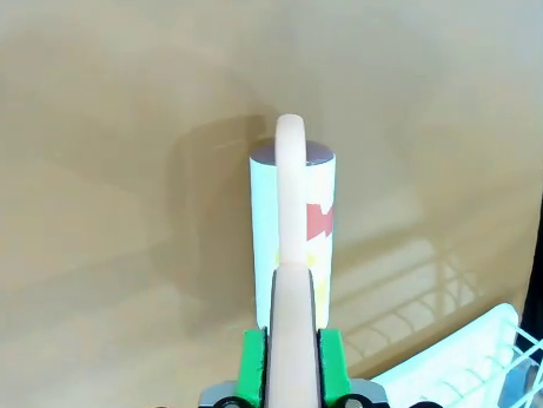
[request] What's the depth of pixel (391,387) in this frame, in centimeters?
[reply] It's roughly 33.0 centimeters from the lens.
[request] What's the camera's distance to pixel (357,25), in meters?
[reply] I'd estimate 0.216 meters.
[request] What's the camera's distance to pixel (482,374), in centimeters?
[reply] Pixel (482,374) sits about 39.4 centimeters away.
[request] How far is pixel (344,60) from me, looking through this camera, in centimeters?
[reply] About 22.1 centimeters.
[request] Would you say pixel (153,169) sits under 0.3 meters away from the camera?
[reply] Yes.
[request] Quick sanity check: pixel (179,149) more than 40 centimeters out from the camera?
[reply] No.
